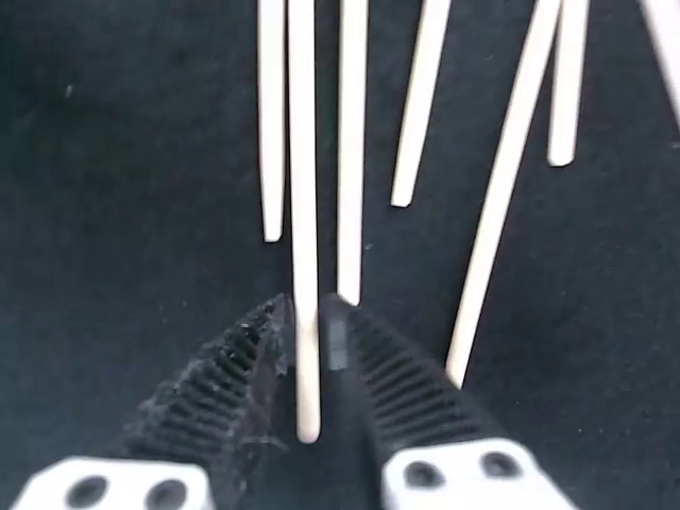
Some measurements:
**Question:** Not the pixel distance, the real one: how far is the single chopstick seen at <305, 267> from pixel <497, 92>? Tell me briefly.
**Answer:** Around 0.072 meters.

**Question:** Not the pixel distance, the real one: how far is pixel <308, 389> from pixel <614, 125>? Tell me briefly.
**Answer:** Around 0.117 meters.

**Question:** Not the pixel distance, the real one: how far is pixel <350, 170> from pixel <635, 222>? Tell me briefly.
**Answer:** Around 0.091 meters.

